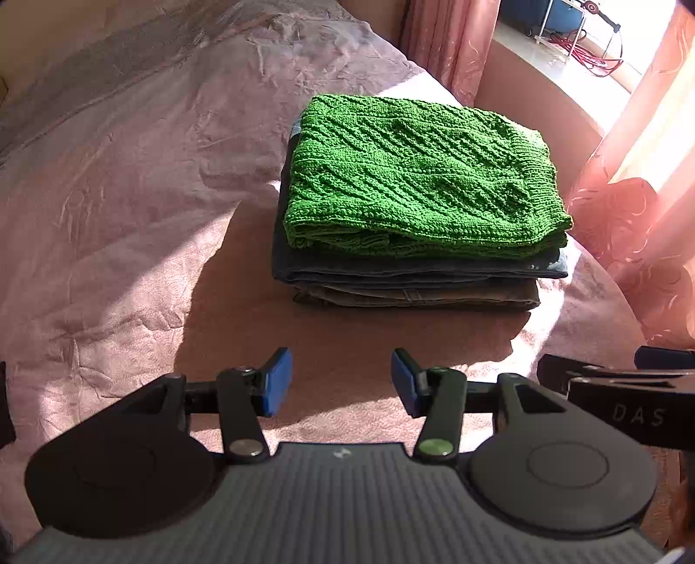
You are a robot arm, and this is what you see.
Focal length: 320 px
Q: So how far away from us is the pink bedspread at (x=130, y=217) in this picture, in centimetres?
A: 42.2 centimetres
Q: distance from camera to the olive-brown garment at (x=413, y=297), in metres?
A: 0.318 metres
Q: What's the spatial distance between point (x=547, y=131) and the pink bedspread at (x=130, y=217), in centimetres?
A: 121.3 centimetres
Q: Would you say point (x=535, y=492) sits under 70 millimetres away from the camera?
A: yep
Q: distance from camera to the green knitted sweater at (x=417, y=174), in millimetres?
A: 291 millimetres
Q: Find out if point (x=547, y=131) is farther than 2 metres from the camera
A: nope
